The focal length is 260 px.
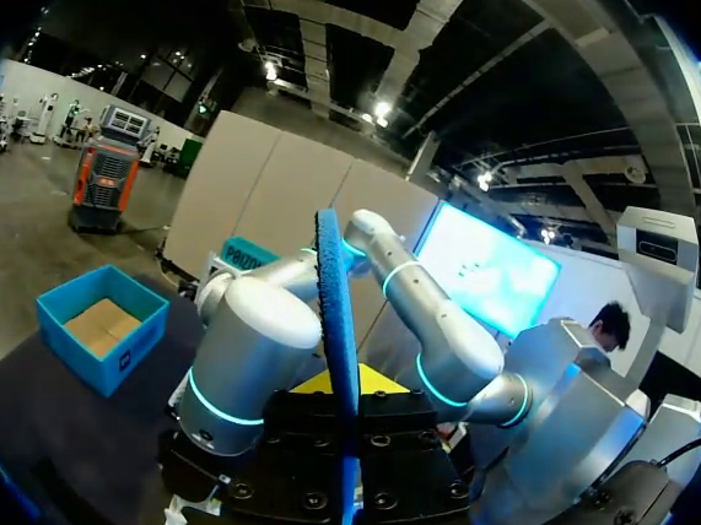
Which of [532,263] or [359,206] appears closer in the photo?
[532,263]

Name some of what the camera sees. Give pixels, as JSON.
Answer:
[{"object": "insole", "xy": [336, 333]}]

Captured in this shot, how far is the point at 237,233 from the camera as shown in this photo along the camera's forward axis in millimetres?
2346

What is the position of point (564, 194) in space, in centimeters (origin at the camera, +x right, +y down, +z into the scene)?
(482.0, -156.3, 424.3)

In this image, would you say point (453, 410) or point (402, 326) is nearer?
point (453, 410)

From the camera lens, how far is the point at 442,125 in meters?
5.11

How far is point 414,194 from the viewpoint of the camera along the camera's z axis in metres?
2.10

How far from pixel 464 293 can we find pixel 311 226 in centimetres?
139.8

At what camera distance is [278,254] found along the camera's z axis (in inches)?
91.75

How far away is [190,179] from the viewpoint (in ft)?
7.43

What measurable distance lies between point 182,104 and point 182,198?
18.622 ft

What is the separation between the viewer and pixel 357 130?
21.810 feet

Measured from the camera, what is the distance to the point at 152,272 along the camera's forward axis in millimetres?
2207

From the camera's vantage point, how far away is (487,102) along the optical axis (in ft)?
11.51

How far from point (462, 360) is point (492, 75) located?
454.2 centimetres

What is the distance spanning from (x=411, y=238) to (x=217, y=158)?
6.692ft

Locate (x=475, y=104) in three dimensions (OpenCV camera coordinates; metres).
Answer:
(2.333, -2.962, 3.791)

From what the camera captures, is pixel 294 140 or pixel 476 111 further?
pixel 476 111
